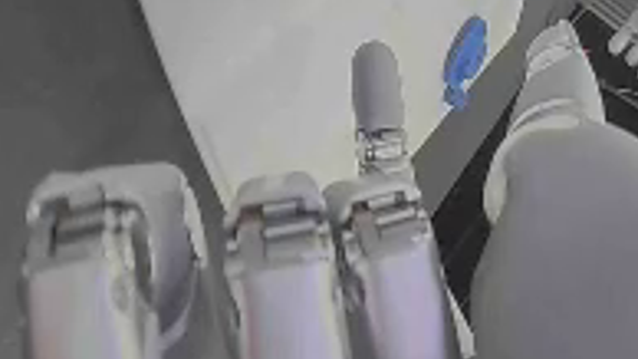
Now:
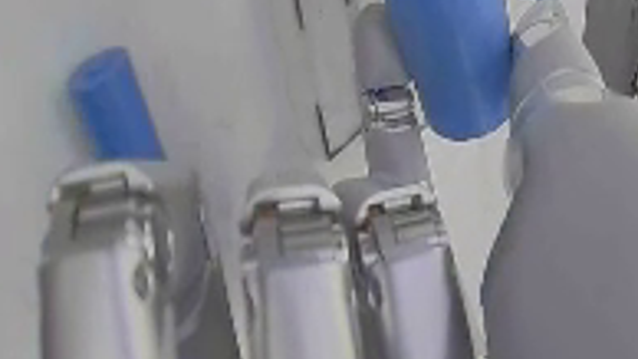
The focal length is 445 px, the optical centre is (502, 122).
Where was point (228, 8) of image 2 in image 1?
out of view
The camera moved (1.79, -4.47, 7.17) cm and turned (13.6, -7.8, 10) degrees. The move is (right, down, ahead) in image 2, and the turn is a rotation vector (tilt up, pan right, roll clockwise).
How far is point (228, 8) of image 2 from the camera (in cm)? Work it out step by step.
Match in image 1: out of view, so can't triangulate
Depth by eye ≈ 10.2 cm
